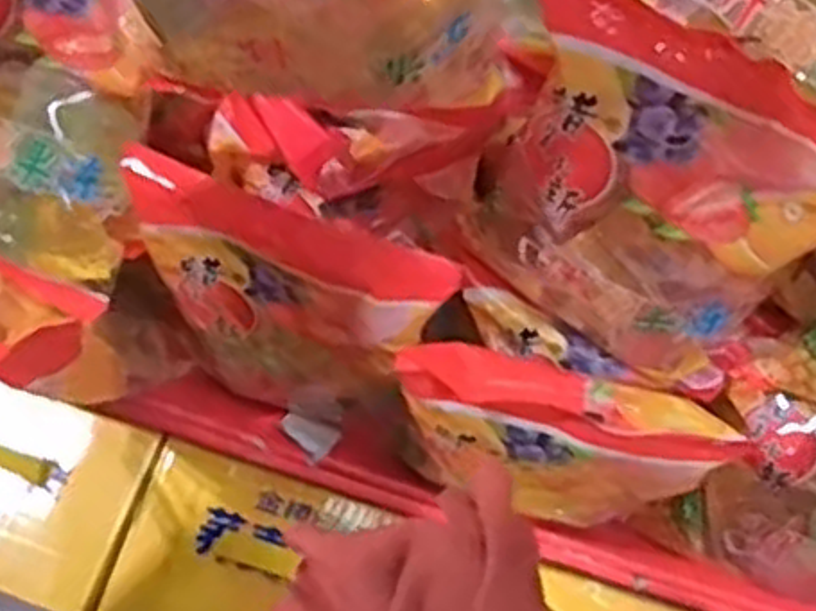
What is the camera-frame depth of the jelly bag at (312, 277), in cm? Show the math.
Opposite edges: (121, 161), (461, 289)
Real span parallel to the image plane ≈ 19.7 cm
Span in pixels = √((461 - 121)² + (289 - 161)²) = 363 px
Focal length ≈ 1130 px
Distance from the camera = focal length · real span / span in pixels = 1130 · 19.7 / 363 = 61.3 cm
